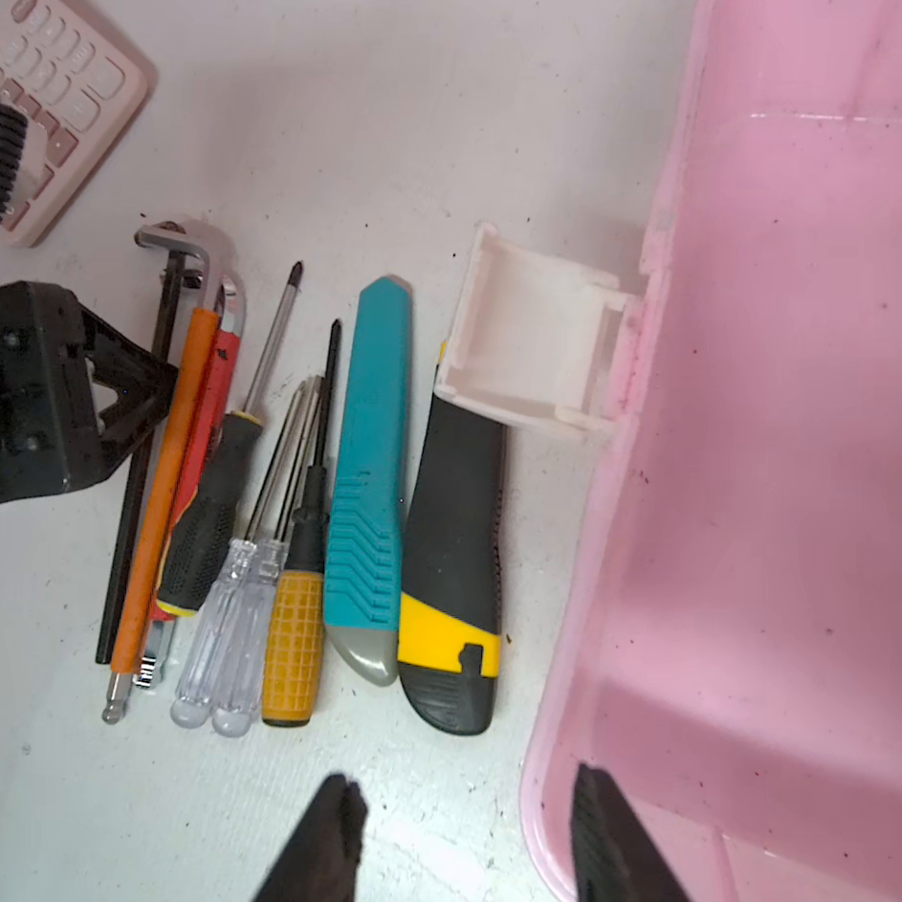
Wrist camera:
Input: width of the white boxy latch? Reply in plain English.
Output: About 4.7 centimeters.
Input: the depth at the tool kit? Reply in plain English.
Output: I'd estimate 22.4 centimeters.
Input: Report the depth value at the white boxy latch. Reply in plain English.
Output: The depth is 18.9 centimeters.
